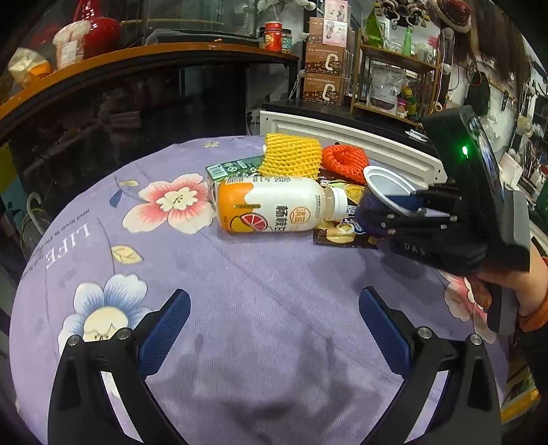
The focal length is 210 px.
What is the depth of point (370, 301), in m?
0.095
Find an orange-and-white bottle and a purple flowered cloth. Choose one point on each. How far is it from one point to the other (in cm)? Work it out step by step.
Orange-and-white bottle: pixel (256, 203), depth ≈ 20.3 cm
Purple flowered cloth: pixel (274, 357), depth ≈ 13.9 cm
Difference across the image ≈ 12.5 cm
Depth difference = 20.3 − 13.9 = 6.4 cm
Total distance = √(difference across the image² + depth difference²) = √(12.5² + 6.4²) = 14.0 cm
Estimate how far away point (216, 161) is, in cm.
38.1
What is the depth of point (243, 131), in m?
1.305
